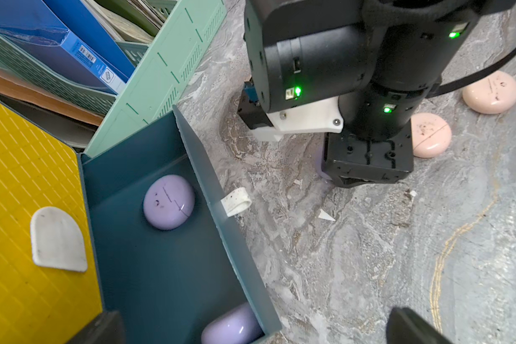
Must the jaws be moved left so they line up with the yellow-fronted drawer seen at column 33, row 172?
Yep.
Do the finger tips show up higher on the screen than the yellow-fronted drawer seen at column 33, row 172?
Nope.
